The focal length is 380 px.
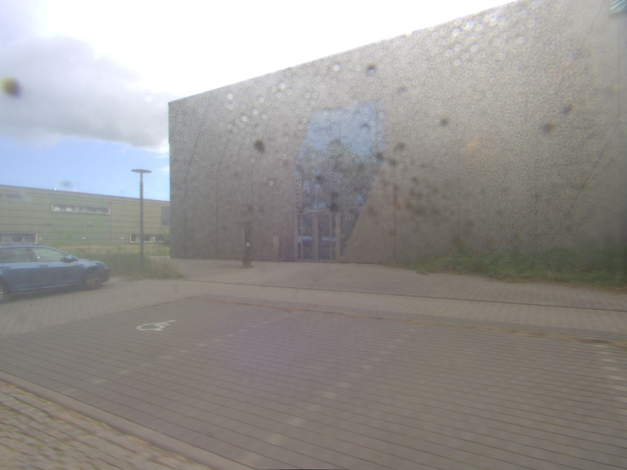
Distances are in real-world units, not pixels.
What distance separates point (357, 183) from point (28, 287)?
38525mm

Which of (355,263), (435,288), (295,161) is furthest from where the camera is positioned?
(295,161)

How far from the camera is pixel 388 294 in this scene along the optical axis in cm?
990

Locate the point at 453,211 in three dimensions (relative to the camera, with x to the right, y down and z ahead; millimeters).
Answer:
(5826, -949, 16191)

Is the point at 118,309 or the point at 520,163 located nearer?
the point at 118,309

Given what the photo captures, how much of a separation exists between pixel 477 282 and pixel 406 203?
20.9 ft

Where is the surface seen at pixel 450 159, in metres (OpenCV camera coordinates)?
(5.72, -3.02, 16.29)

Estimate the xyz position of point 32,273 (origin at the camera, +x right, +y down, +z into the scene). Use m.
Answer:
(-7.67, 1.00, 10.27)

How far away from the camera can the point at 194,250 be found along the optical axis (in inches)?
943

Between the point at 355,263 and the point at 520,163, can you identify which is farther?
the point at 355,263

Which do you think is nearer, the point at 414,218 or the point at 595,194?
the point at 595,194

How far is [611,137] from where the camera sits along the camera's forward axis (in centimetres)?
1364

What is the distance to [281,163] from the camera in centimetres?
2073

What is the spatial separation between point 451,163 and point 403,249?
3.99 metres

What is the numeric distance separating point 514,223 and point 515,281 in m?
4.52

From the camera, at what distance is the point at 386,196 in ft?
58.0

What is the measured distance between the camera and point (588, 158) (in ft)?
45.8

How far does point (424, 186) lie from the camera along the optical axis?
55.3 feet

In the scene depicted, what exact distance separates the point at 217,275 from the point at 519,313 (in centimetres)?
1055

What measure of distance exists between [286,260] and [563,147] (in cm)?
1294

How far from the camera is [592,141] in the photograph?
45.7 feet

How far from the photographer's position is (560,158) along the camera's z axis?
47.2 feet

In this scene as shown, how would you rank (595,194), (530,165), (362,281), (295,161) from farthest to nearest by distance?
(295,161) → (530,165) → (595,194) → (362,281)
